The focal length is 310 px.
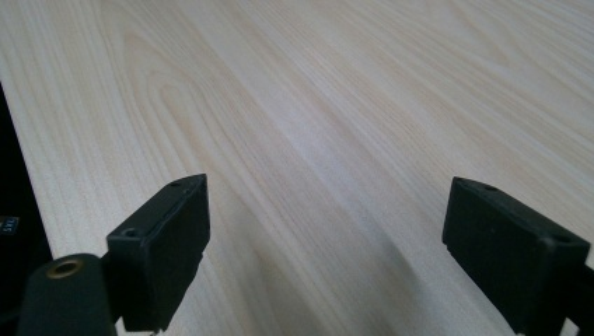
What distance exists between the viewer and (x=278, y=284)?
0.117m

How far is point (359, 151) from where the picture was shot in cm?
14.5

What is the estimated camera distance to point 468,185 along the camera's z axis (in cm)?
8.4

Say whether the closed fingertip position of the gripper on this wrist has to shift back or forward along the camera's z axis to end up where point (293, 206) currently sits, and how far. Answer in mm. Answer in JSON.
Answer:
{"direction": "forward", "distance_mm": 20}

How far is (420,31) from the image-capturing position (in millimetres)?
185

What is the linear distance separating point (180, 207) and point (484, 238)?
77 mm

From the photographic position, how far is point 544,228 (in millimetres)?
64

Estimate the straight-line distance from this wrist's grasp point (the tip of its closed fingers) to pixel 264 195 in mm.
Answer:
33

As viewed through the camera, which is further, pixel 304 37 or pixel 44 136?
pixel 304 37

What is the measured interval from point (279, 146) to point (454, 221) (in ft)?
0.274

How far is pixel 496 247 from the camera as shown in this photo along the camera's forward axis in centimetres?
7.3

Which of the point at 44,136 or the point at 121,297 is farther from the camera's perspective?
the point at 44,136

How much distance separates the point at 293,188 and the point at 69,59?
153mm

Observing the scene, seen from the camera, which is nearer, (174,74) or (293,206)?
(293,206)

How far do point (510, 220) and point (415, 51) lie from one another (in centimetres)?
13.6

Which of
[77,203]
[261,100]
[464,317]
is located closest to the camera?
[464,317]

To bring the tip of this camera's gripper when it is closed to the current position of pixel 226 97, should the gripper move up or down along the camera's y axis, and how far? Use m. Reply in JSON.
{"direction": "up", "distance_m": 0.044}

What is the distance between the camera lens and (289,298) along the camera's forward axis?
0.378 feet

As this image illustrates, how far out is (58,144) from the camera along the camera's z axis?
0.147m

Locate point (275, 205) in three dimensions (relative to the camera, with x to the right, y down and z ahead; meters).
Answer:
(-0.009, 0.016, 0.133)

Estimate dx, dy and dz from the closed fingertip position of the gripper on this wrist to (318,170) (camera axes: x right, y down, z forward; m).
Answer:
(0.001, -0.005, 0.028)

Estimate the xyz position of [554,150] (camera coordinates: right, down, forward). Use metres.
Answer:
(0.124, -0.008, 0.146)

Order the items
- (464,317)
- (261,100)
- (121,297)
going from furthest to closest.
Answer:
1. (261,100)
2. (464,317)
3. (121,297)

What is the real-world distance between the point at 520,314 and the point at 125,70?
198mm

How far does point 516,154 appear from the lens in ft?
0.475

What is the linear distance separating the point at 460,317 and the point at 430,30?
6.29 inches

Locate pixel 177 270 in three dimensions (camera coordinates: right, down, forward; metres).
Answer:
(-0.029, 0.025, 0.073)
